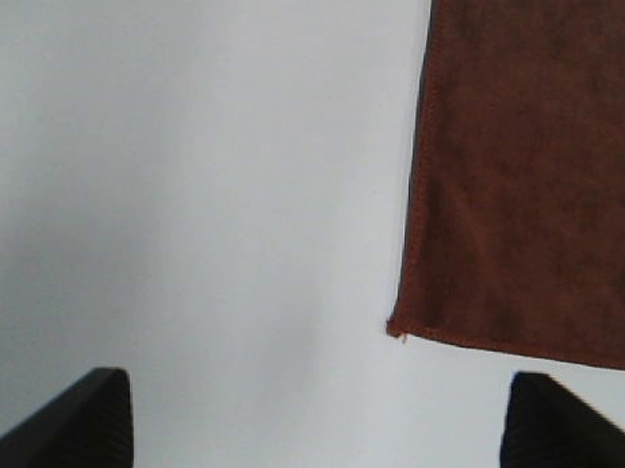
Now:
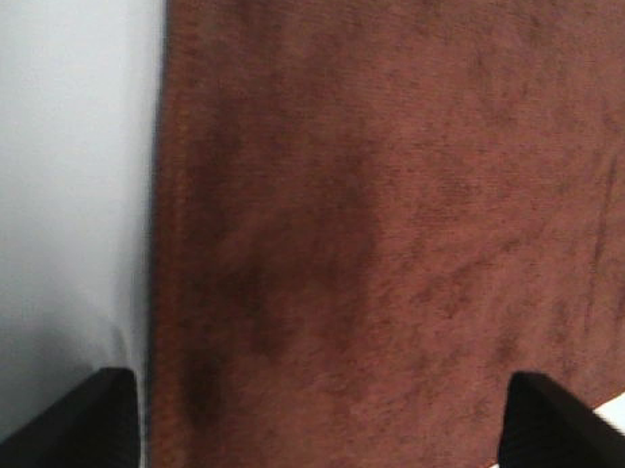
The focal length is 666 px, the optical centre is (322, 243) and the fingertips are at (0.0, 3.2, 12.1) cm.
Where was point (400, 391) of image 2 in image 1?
[546, 262]
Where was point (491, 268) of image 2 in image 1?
[613, 215]
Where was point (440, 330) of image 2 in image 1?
[574, 237]
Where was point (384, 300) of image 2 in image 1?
[536, 198]
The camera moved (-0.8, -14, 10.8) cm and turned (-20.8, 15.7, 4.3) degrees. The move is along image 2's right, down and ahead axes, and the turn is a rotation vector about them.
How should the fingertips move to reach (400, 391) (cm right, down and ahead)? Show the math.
Match in image 1: (546, 262)
Lens distortion: small
Without the rotation = (546, 262) rotated by (20.8, -15.7, -4.3) degrees = (353, 5)
Parallax in y = 5 - 391 = -386 px
Pixels from centre = 5 - 243 = -238 px
Depth = (focal length * move down - pixels from centre * move ahead) / parallax = (666 * (-14) - (-238) * 10.8) / (-386) = (-9324 - (-2570.4)) / (-386) = -6753.6 / (-386) = 17.5 cm
Right of the camera = (x - centre x) * depth / focal length = (400 - 322) * 17.5 / 666 = 2.0 cm
Down from the camera = (y - centre y) * depth / focal length = (391 - 243) * 17.5 / 666 = 3.9 cm
From the fingertips = (right, down, depth) - fingertips = (2.0, 3.9, 17.5) - (0.0, 3.2, 12.1) = (2.0, 0.7, 5.4) cm
Between the fingers? no
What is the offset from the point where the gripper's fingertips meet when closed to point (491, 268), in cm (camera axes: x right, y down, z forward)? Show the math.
Match in image 1: (613, 215)
Lens distortion: small
Without the rotation = (613, 215) rotated by (20.8, -15.7, -4.3) degrees = (416, -47)
Parallax in y = -47 - 268 = -315 px
Pixels from centre = -47 - 243 = -290 px
Depth = (focal length * move down - pixels from centre * move ahead) / parallax = (666 * (-14) - (-290) * 10.8) / (-315) = (-9324 - (-3132)) / (-315) = -6192 / (-315) = 19.7 cm
Right of the camera = (x - centre x) * depth / focal length = (491 - 322) * 19.7 / 666 = 5.0 cm
Down from the camera = (y - centre y) * depth / focal length = (268 - 243) * 19.7 / 666 = 0.7 cm
From the fingertips = (right, down, depth) - fingertips = (5.0, 0.7, 19.7) - (0.0, 3.2, 12.1) = (5.0, -2.5, 7.6) cm
Between the fingers? no
